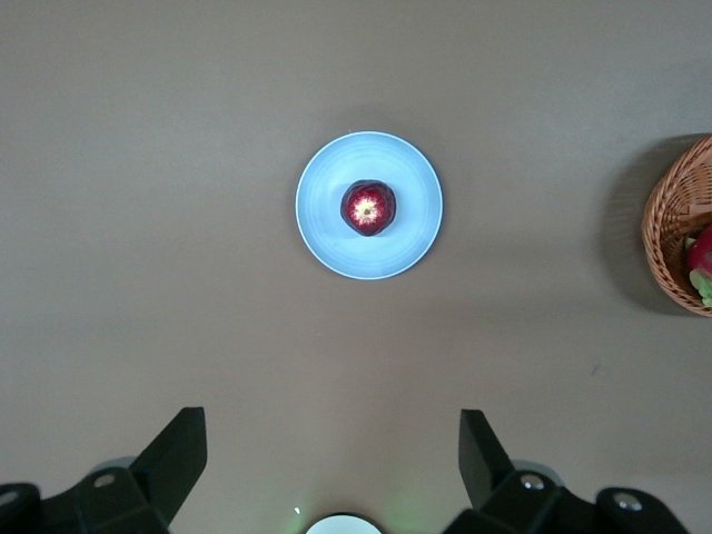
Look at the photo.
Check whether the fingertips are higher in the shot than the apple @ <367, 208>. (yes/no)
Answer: No.
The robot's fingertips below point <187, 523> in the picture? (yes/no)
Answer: No.
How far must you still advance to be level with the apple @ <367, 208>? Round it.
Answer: 0.37m.
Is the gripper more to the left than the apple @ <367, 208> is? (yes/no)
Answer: Yes.
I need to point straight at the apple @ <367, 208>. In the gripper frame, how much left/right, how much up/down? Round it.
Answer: 0.02m right, then 0.11m up.
